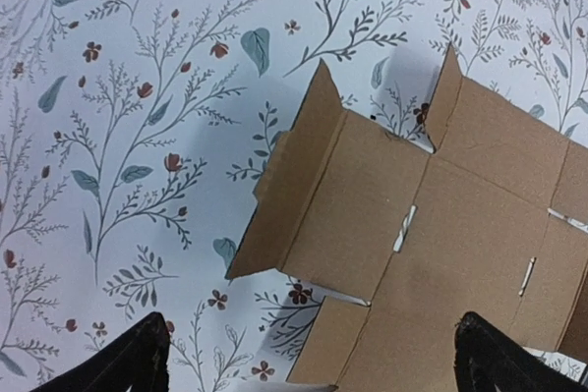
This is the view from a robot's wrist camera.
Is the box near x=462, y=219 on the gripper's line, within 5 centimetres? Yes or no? no
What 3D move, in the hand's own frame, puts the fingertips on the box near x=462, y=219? right by 9.6 centimetres, down by 2.8 centimetres, forward by 10.3 centimetres
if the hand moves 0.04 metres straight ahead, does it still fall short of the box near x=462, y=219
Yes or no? yes
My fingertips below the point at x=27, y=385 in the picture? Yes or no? no
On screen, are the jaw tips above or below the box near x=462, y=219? below
